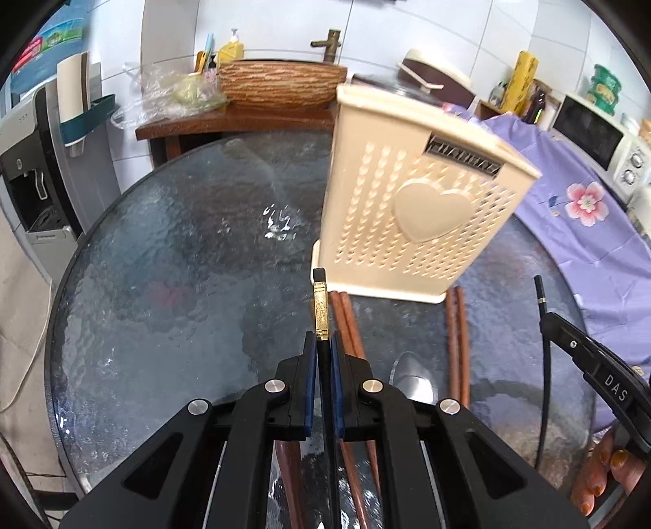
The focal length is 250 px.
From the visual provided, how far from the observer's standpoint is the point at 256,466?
46 millimetres

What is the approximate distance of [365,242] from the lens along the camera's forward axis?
17.8cm

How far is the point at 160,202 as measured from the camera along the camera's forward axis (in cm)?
26.8

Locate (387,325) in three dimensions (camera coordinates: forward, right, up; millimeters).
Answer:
(208, 54, -45)

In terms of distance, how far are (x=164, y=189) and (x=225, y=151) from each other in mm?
142

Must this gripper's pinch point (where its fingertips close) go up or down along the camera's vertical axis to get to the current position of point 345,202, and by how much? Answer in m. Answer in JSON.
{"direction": "up", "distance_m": 0.078}

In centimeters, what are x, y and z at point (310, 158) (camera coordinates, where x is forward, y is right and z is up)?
(39.1, -2.5, 19.5)

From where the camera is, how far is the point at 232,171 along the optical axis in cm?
33.4

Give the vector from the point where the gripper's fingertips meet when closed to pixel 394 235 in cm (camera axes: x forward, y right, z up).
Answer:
(3.8, 4.9, 6.2)

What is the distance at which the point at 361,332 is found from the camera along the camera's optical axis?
201mm

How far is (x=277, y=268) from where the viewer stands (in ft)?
0.756

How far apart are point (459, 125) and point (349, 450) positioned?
0.257 meters

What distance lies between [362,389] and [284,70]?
25.46 inches

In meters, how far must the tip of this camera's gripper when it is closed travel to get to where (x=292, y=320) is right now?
0.073

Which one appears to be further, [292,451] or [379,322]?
[379,322]

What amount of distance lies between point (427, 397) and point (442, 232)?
0.120 metres

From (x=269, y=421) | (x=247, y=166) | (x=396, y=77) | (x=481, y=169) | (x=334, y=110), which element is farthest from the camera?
(x=396, y=77)

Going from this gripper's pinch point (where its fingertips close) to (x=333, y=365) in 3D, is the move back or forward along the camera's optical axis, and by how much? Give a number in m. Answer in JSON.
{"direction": "back", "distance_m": 0.037}

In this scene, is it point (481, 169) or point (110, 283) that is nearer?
point (481, 169)

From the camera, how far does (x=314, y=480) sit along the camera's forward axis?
122 mm

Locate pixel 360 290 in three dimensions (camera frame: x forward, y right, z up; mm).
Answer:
(219, 31, -15)

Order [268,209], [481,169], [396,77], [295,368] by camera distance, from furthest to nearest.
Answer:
1. [396,77]
2. [268,209]
3. [481,169]
4. [295,368]

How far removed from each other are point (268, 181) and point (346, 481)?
1.135ft

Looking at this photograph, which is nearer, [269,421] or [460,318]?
[269,421]

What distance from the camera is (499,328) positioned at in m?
0.223

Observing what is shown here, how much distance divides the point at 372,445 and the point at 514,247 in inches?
15.27

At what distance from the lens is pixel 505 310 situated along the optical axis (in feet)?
0.793
